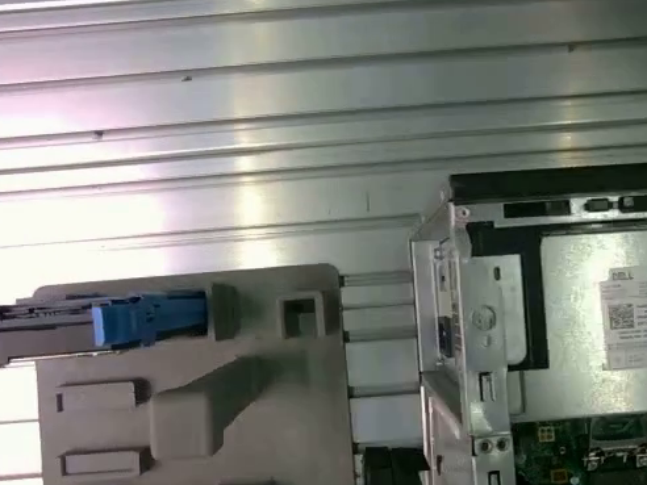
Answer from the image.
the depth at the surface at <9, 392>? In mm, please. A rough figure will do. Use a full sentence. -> The z-distance from the camera to the surface at <9, 392> is 385 mm.
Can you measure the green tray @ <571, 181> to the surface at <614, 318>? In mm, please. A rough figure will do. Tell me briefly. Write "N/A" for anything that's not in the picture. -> N/A
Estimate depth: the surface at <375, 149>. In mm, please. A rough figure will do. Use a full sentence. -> As far as I can tell, the surface at <375, 149> is 383 mm from the camera.
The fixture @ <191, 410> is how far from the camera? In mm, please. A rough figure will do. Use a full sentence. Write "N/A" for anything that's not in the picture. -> The z-distance from the camera to the fixture @ <191, 410> is 227 mm.
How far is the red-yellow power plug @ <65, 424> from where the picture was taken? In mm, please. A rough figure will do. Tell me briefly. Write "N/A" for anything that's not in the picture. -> N/A
